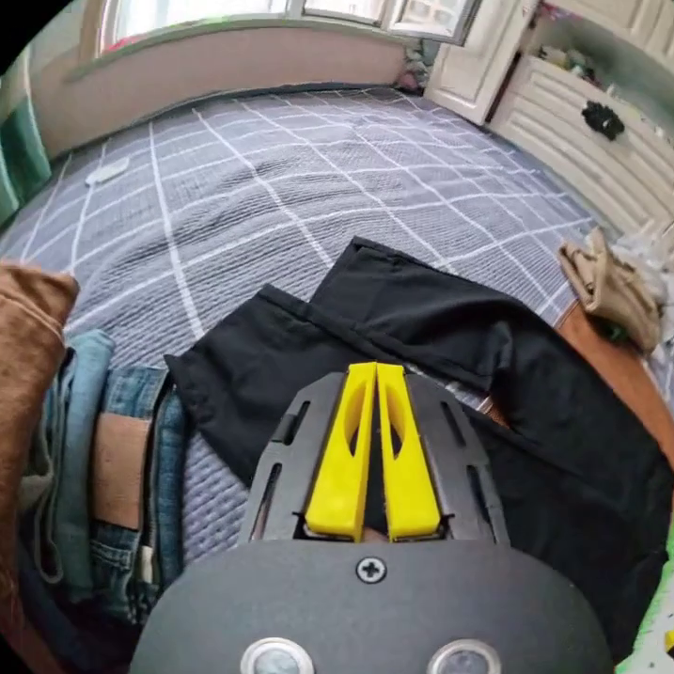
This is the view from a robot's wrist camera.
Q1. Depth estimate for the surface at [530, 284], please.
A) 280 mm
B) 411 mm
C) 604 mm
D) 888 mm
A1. D) 888 mm

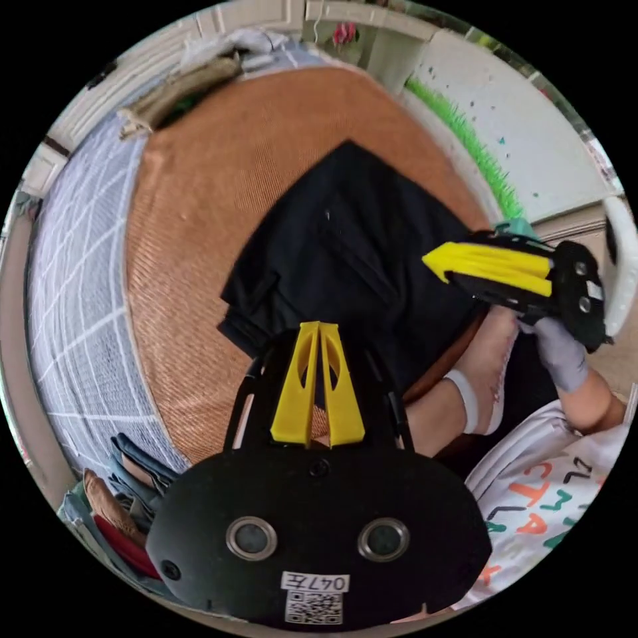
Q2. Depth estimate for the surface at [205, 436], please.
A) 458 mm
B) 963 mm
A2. A) 458 mm

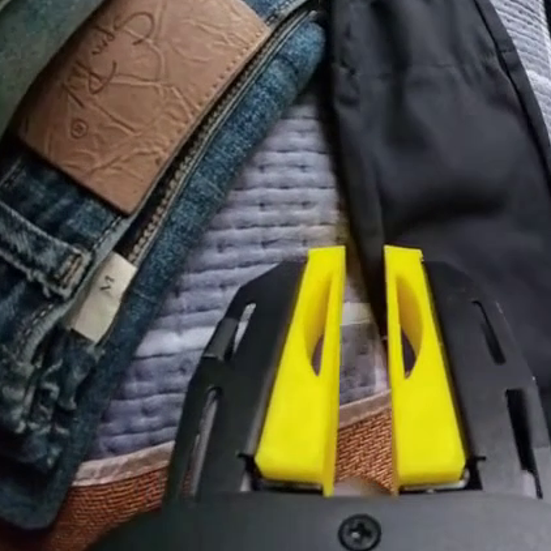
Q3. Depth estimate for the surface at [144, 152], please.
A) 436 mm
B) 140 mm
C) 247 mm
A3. C) 247 mm

